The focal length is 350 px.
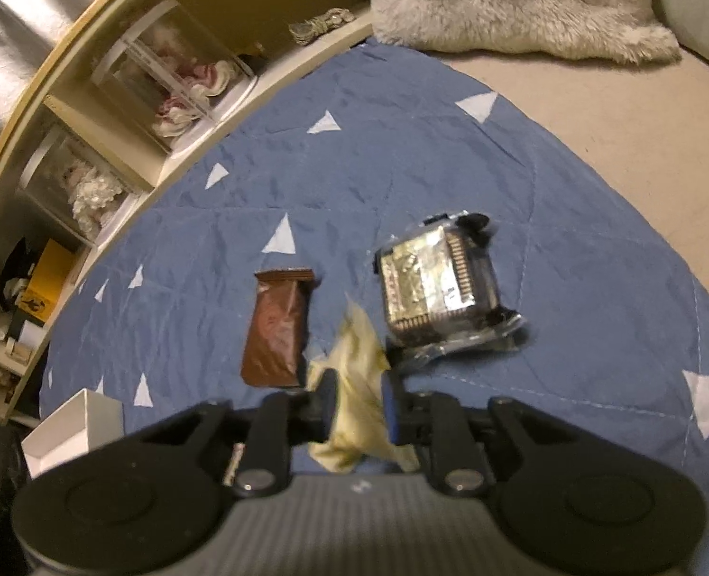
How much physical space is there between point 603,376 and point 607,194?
11.5 cm

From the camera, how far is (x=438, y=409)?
89 mm

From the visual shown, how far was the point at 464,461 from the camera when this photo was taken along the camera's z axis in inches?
2.44

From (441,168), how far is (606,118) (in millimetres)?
154

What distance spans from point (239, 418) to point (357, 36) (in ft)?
1.649

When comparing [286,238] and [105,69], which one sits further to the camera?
[105,69]

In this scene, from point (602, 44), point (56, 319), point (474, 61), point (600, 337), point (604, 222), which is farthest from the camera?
point (56, 319)

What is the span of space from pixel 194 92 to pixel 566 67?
0.473m

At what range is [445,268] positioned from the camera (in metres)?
0.181

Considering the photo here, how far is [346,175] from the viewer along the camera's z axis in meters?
0.288

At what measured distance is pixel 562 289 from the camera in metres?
0.171

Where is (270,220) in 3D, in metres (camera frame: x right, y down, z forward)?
(-0.076, -0.062, 0.312)

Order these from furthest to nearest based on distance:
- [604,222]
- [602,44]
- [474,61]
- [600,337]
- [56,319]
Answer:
1. [56,319]
2. [474,61]
3. [602,44]
4. [604,222]
5. [600,337]

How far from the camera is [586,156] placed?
20.8 centimetres

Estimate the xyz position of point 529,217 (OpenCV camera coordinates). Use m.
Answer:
(0.108, -0.045, 0.198)

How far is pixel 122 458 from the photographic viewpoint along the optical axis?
55mm

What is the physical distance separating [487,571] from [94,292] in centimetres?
58.9

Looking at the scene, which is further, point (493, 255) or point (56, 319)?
point (56, 319)

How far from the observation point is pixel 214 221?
1.160 ft

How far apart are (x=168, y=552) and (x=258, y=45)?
28.75 inches

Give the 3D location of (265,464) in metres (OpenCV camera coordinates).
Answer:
(-0.018, 0.035, 0.063)

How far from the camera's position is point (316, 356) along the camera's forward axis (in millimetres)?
236

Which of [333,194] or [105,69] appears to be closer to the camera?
[333,194]
